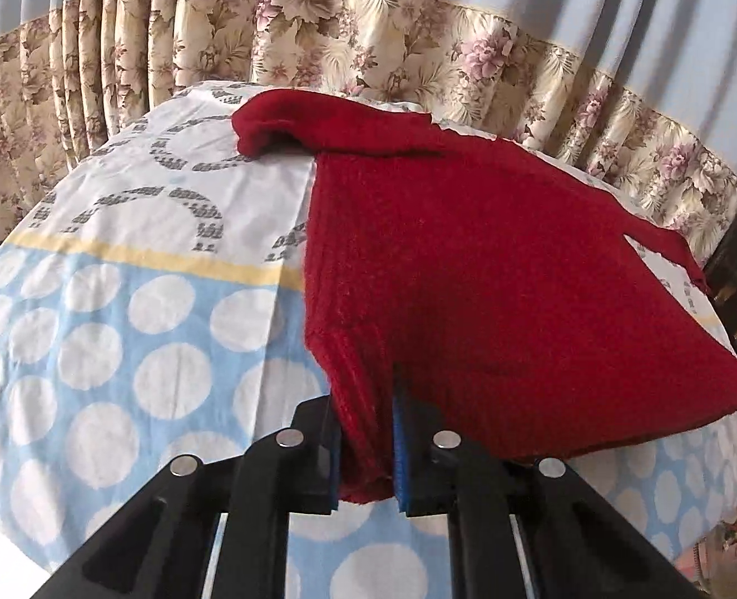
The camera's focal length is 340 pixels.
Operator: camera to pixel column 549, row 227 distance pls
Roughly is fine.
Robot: 33cm
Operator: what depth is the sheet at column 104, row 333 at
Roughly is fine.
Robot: 17cm
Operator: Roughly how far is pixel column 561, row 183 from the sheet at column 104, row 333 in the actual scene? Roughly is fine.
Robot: 58cm
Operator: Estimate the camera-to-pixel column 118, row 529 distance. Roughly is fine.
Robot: 4cm
